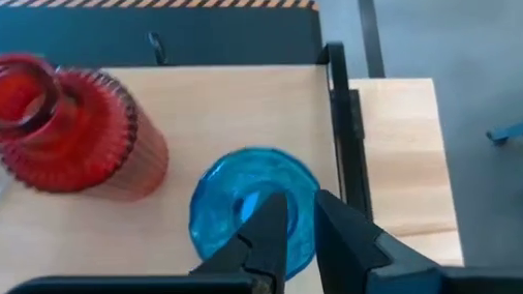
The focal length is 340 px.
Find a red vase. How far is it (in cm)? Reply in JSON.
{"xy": [80, 141], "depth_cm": 13.0}
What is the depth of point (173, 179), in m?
0.231
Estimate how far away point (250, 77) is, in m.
0.252
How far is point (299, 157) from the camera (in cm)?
24.4
